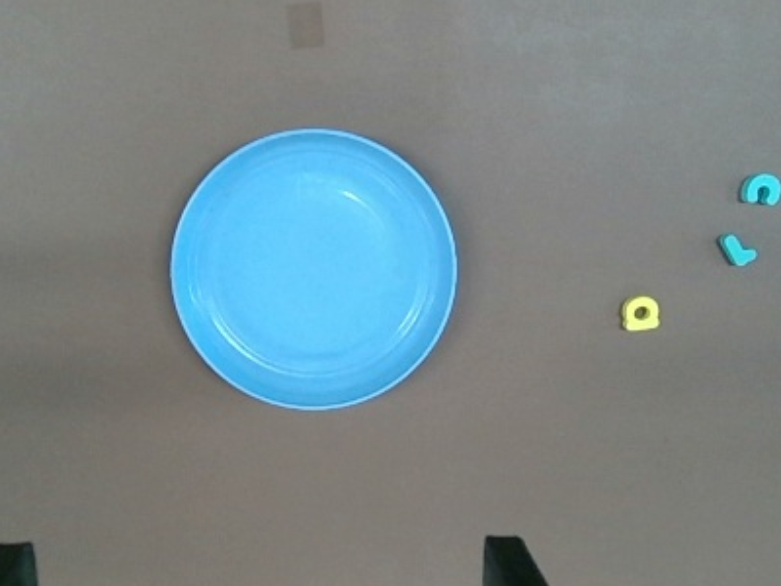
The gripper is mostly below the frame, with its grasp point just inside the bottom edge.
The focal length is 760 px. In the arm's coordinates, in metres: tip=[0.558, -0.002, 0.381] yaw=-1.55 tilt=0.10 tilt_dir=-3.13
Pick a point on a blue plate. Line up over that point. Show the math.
Blue plate: pixel (313, 249)
Where the gripper would land: (298, 256)
Error right in the picture ≈ 0.010 m
Error up in the picture ≈ 0.006 m
Picture right, in the arm's axes = (cos(yaw), sin(yaw)) = (cos(-1.55), sin(-1.55)) = (0.021, -1.000)
Picture up, in the arm's axes = (-sin(yaw), cos(yaw)) = (1.000, 0.021)
Move = error right · picture right + error up · picture up = 0.010 · (0.021, -1.000) + 0.006 · (1.000, 0.021) = (0.006, -0.010) m
New position = tip + move = (0.558, -0.002) + (0.006, -0.010) = (0.564, -0.012) m
Distance to move = √(0.006² + (-0.010)²) = 0.012 m
Lined up before the move (within 0.02 m)? 0.012 < 0.02, so yes
